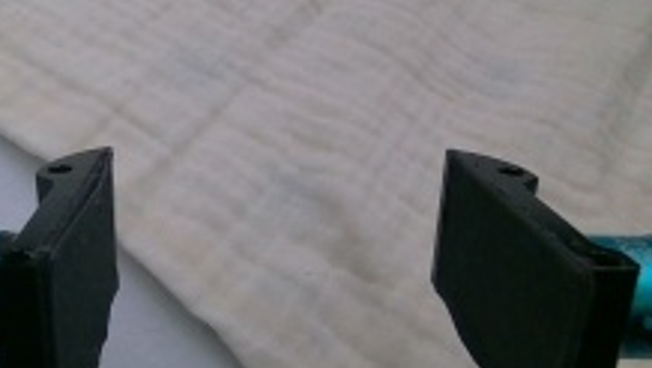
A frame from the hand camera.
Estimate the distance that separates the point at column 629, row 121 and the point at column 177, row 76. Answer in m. 0.135
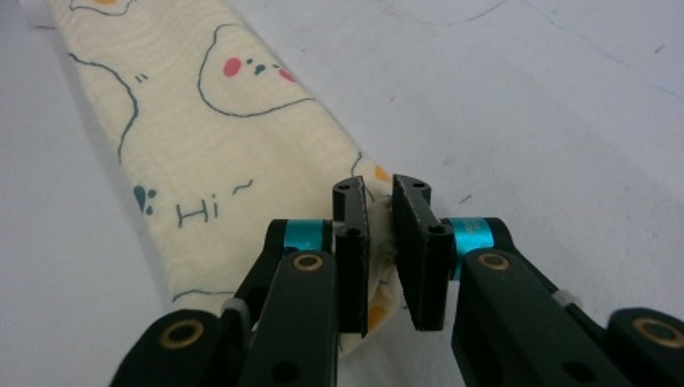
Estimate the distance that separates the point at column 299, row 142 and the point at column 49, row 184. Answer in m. 0.125
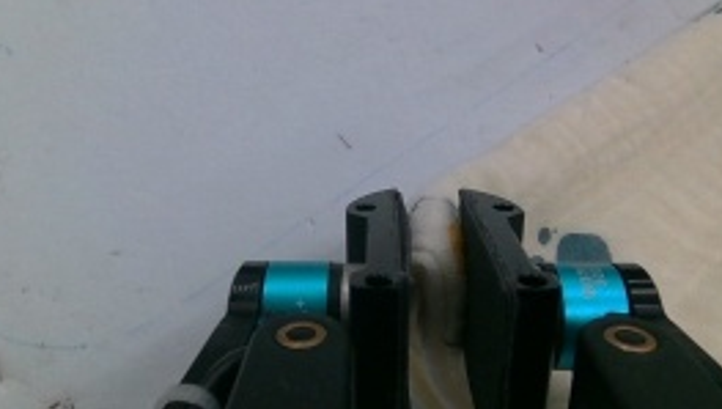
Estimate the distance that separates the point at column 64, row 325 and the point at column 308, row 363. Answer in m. 0.083
